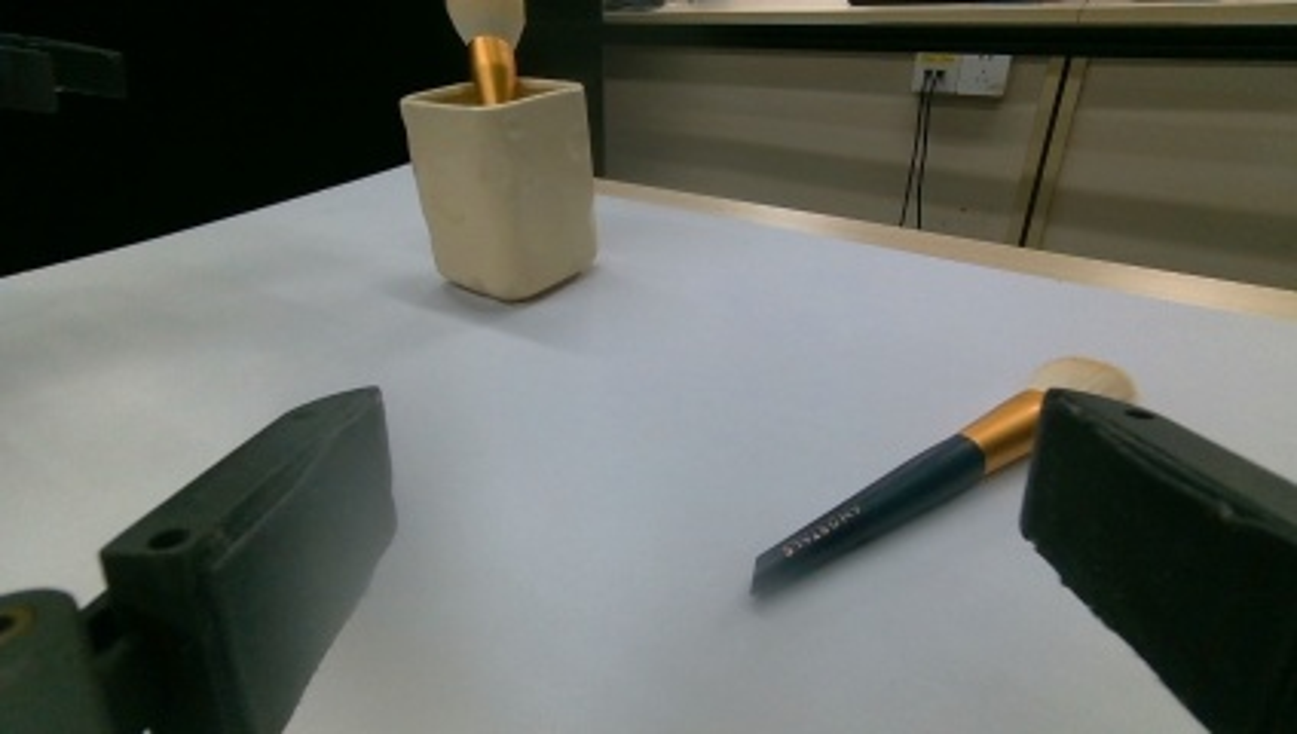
Determine the physical width of the cream square cup. Use inches. Close to 3.8 in.
